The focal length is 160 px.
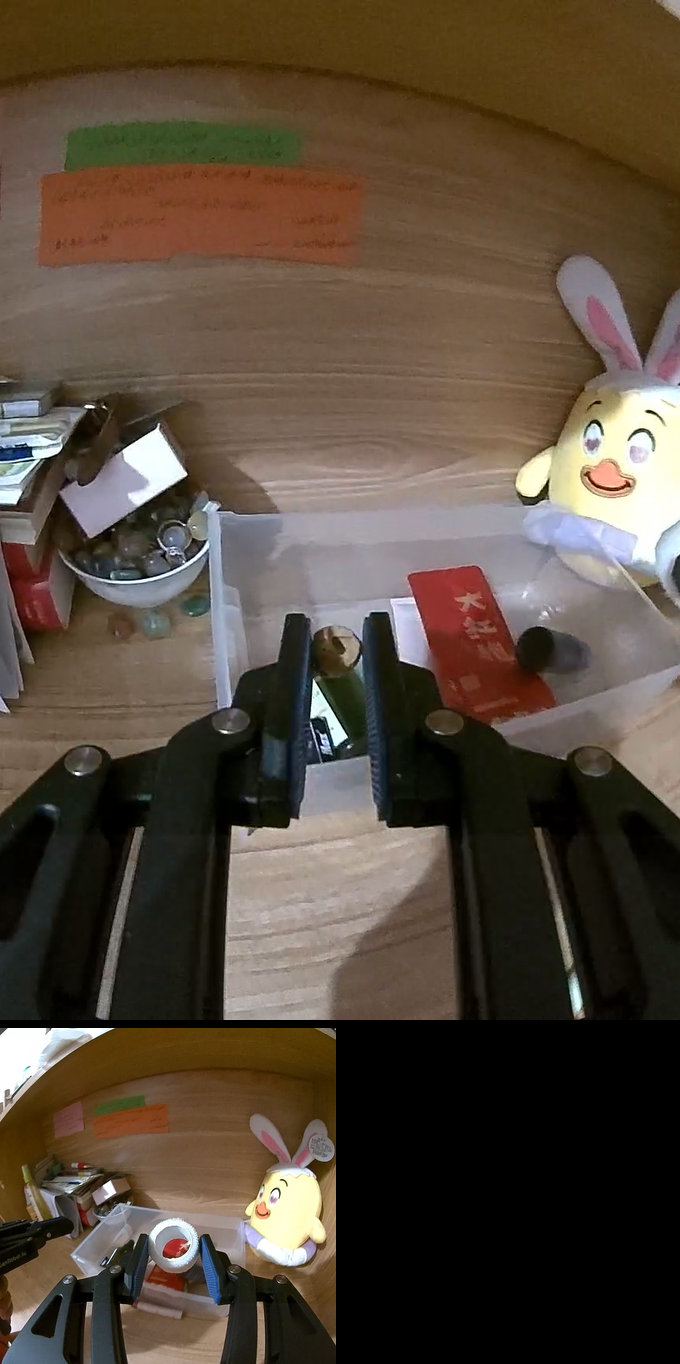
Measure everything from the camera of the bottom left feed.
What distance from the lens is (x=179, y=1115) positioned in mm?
301

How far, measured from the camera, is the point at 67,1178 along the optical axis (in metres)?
0.352

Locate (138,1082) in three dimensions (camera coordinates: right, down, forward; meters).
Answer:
(-0.066, -0.248, 0.282)

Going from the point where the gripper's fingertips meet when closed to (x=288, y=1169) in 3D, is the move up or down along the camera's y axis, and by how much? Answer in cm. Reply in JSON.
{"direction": "up", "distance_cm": 8.5}

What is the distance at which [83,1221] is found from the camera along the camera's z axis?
385 millimetres

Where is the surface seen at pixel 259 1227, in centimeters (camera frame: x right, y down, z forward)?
(15.1, 5.3, 22.8)

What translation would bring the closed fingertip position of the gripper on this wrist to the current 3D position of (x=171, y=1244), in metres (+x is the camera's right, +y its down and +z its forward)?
(0.000, 0.049, 0.155)

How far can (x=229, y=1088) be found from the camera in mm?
242

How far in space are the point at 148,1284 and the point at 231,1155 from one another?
0.286 metres

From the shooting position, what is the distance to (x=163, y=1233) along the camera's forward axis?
0.399 ft

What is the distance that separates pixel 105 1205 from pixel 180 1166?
202 mm

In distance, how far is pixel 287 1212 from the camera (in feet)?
0.617

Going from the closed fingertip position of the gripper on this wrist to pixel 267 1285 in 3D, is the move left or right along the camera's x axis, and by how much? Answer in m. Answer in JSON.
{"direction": "right", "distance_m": 0.046}

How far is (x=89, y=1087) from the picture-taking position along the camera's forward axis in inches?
10.65

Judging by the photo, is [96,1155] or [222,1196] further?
[96,1155]

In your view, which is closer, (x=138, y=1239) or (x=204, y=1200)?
(x=138, y=1239)

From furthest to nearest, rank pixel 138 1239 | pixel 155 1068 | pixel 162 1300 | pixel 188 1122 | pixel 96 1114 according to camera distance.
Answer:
1. pixel 96 1114
2. pixel 188 1122
3. pixel 155 1068
4. pixel 162 1300
5. pixel 138 1239

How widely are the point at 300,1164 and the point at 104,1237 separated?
386 millimetres

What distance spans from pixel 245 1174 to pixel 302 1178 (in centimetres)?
14.6

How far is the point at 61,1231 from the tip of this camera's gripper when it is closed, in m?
0.135

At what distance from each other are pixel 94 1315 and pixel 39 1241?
119 mm

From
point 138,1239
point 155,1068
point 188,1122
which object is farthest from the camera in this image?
point 188,1122

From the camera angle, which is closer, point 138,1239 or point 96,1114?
point 138,1239

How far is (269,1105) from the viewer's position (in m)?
0.230

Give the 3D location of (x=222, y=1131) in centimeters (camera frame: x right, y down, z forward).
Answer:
(11.0, -13.2, 29.2)

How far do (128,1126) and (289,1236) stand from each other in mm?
388

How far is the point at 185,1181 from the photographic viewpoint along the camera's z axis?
1.220 ft
